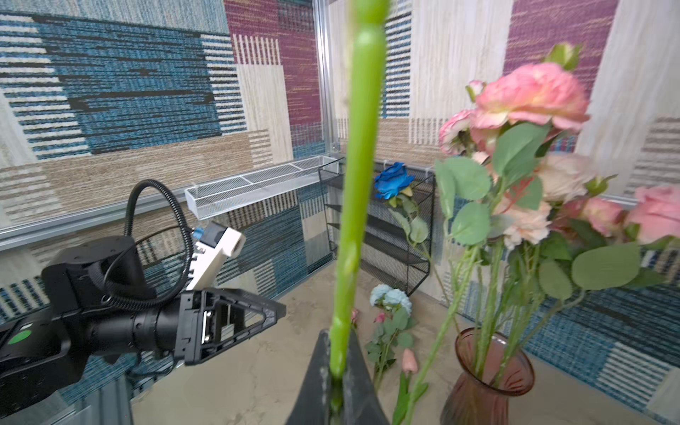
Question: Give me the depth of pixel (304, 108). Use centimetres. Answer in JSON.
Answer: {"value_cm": 78.4}

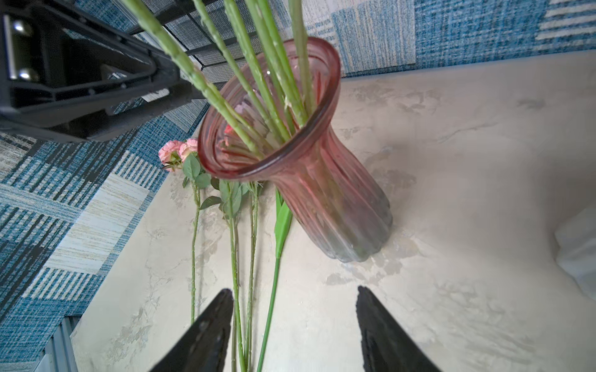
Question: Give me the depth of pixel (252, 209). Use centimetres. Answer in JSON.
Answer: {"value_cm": 39.4}

